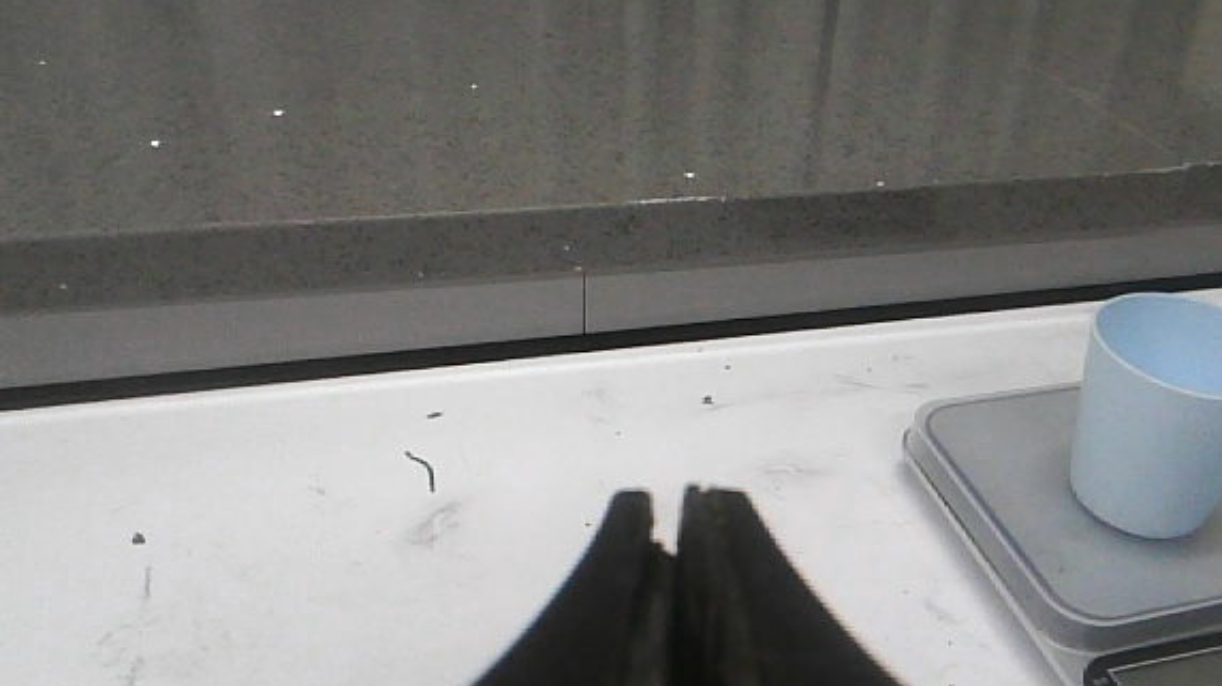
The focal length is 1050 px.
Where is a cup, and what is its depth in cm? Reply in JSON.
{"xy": [1169, 417], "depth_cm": 39.8}
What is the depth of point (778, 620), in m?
0.090
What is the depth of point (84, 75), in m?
0.686
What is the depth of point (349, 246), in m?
0.540
